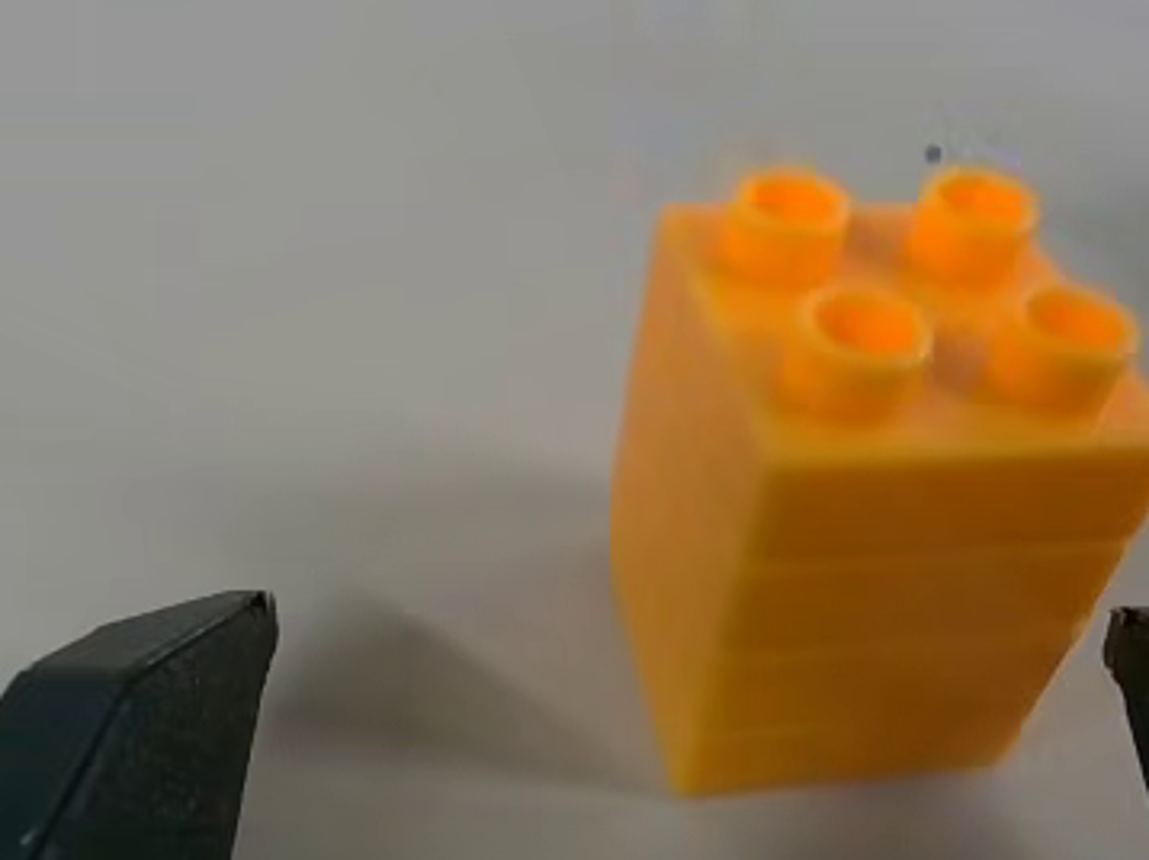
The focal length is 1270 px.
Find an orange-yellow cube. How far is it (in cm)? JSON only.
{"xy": [900, 450], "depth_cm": 8.8}
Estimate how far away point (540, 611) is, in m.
0.123
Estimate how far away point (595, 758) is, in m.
0.112
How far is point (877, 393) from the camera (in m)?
0.087
